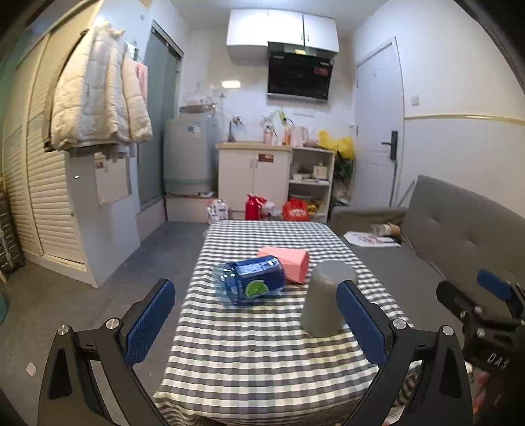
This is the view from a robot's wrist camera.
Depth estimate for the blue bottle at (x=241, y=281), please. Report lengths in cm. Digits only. 30.1
